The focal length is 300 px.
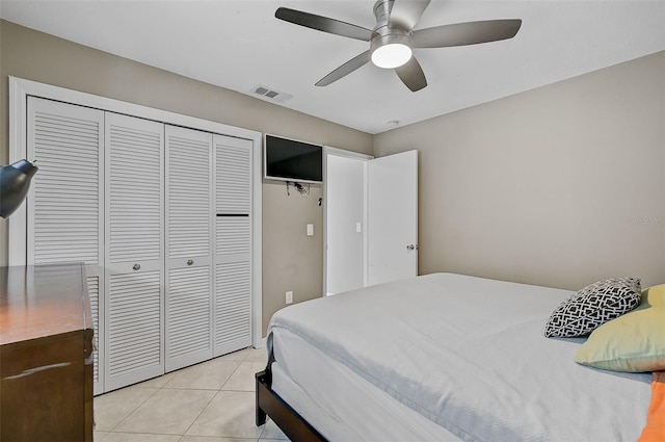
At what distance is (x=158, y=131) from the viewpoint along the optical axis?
7.68ft

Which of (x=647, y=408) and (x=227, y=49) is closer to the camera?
(x=647, y=408)

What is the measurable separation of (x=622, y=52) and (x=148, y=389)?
163 inches

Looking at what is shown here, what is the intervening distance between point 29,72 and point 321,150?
2355 mm

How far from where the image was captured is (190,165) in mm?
2502

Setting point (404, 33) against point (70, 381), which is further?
point (404, 33)

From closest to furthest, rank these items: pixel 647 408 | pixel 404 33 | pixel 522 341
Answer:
1. pixel 647 408
2. pixel 522 341
3. pixel 404 33

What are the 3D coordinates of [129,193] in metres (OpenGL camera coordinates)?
(-1.49, 0.20, -2.21)

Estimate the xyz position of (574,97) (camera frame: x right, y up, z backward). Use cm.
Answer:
(198, 101, -247)

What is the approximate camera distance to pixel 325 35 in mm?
1914

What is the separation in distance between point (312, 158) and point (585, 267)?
8.75 ft

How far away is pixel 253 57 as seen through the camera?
85.7 inches

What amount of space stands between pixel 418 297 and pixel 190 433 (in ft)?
5.16

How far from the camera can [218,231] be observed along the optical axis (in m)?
2.67

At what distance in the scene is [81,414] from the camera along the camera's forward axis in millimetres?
691

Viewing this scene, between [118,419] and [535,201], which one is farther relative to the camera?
[535,201]

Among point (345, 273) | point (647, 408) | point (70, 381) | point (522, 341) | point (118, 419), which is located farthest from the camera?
point (345, 273)

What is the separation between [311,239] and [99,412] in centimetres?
217

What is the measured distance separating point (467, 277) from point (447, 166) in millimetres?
1281

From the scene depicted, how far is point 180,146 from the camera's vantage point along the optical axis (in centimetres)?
245

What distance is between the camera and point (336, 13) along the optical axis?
1725 mm

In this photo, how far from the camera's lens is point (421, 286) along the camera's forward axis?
227 cm

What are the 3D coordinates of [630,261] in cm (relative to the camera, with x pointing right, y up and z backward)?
(221, -30, -223)
